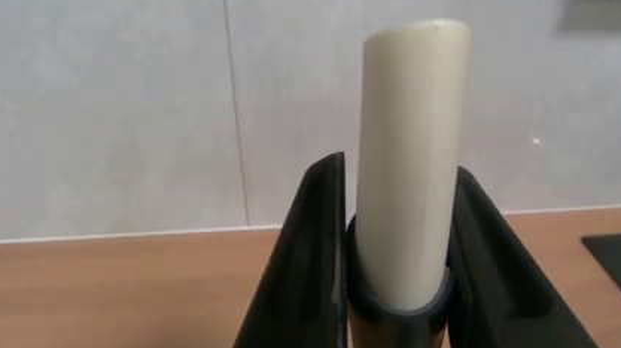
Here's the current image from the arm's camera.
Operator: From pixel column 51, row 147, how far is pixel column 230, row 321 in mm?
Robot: approximately 355 millimetres
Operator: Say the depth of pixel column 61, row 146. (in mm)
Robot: approximately 695 millimetres
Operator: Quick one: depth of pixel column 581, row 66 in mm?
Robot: approximately 684 millimetres
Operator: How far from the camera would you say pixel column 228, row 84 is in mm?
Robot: approximately 663 millimetres
